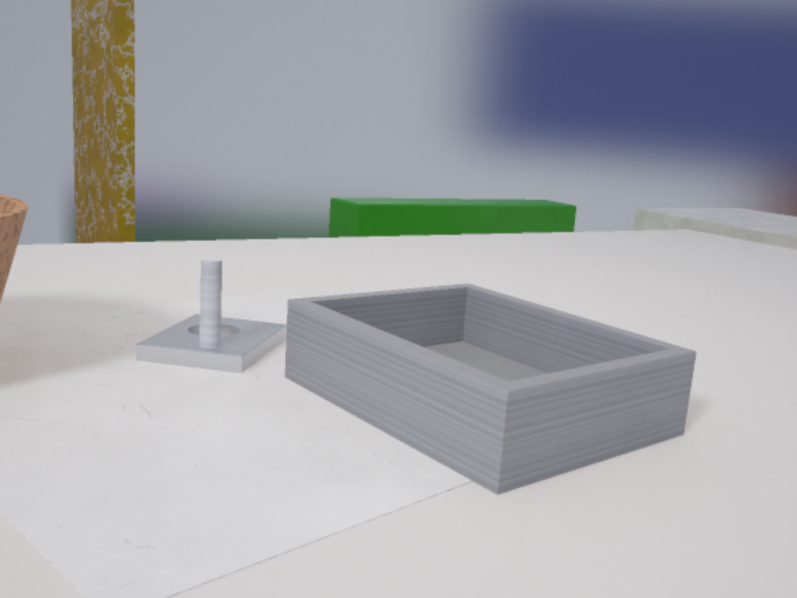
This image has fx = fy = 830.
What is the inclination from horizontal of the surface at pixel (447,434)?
90°
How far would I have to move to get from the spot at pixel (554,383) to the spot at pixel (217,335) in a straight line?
20cm
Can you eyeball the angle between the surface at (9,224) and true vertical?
15°
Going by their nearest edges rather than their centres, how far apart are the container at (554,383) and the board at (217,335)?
2cm
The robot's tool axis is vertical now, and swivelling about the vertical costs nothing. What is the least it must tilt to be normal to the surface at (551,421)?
90°
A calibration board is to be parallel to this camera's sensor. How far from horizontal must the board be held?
78°
